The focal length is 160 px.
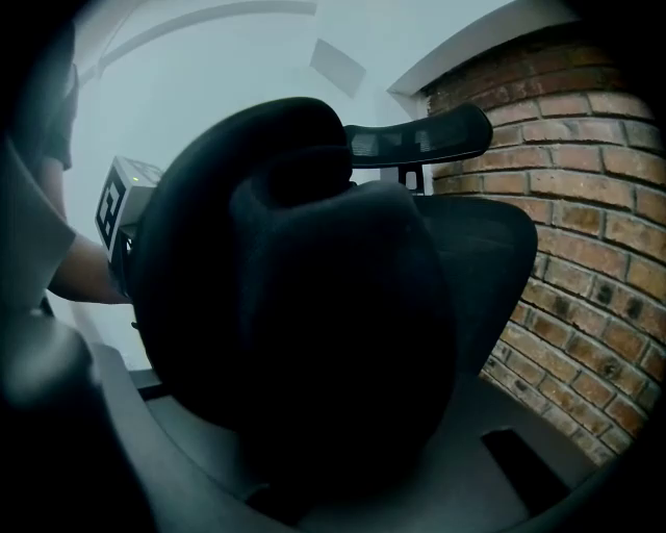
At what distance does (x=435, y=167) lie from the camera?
1.340 ft

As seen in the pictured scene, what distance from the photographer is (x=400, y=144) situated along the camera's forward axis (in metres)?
0.293

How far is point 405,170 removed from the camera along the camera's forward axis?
339mm

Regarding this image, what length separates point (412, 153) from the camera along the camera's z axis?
0.277m

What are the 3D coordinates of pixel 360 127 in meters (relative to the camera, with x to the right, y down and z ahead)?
(0.070, -0.360, 0.330)

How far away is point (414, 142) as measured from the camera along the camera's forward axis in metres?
0.270

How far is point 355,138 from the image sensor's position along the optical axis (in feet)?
1.082

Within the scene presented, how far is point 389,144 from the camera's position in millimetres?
306

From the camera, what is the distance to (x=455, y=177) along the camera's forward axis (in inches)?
13.90

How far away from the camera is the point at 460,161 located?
323 mm
